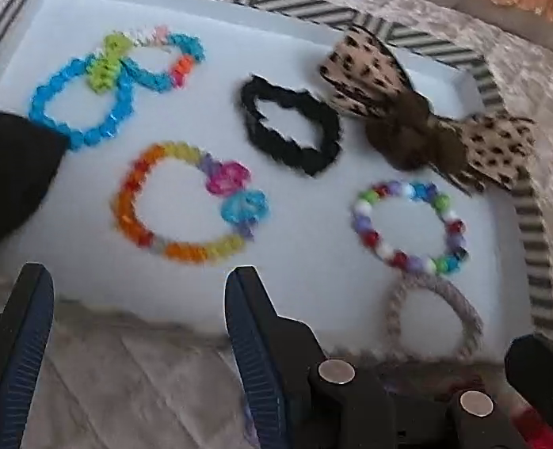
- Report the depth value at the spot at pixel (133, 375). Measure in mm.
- approximately 194 mm
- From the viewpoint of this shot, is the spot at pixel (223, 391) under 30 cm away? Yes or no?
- yes
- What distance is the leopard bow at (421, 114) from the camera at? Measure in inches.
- approximately 10.6 in
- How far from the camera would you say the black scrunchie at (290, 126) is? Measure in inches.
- approximately 11.2 in
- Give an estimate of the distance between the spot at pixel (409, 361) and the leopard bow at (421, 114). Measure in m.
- approximately 0.138 m
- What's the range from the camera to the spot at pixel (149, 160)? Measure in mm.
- approximately 240 mm
